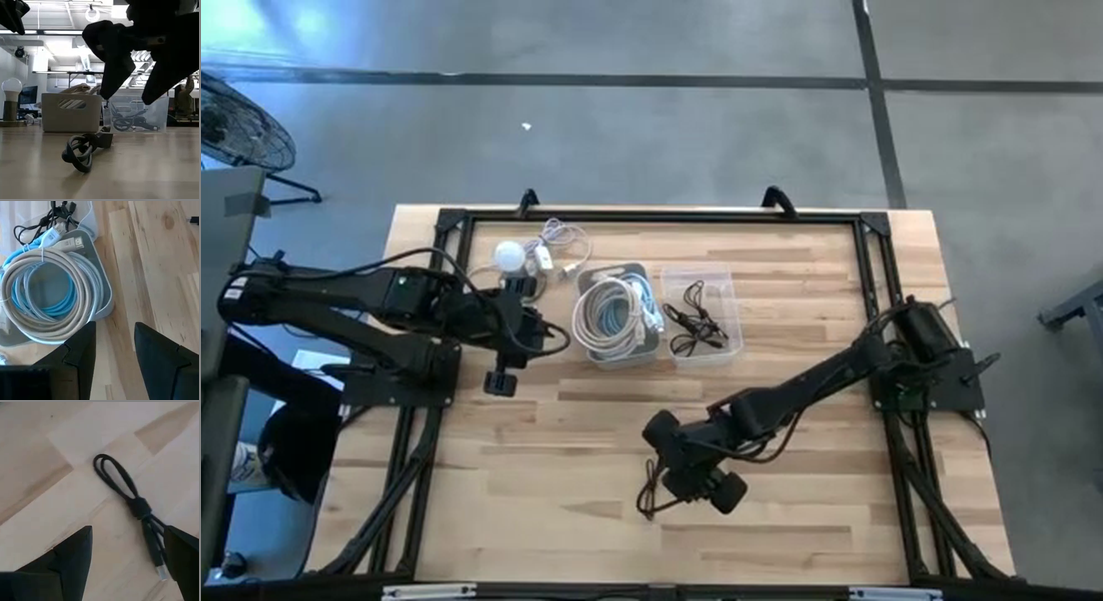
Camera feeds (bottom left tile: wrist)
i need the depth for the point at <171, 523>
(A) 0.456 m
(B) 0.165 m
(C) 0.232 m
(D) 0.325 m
B

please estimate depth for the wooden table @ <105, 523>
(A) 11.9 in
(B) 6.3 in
B

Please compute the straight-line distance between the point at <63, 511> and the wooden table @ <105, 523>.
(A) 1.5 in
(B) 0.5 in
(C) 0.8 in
A

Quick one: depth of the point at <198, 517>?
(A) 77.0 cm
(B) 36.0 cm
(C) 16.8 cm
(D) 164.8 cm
C

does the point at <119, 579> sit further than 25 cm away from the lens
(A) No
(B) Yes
A

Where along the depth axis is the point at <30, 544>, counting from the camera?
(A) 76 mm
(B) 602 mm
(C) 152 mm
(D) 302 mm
C

